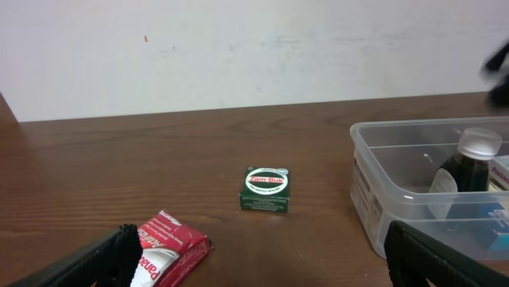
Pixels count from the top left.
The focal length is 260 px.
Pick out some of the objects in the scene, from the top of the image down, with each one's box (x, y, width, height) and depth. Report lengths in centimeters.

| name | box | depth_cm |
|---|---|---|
| clear plastic container | [351, 116, 158, 144] | 33.6 |
| green Zam-Buk box | [239, 167, 51, 46] | 32.8 |
| red and white packet | [130, 210, 82, 77] | 24.5 |

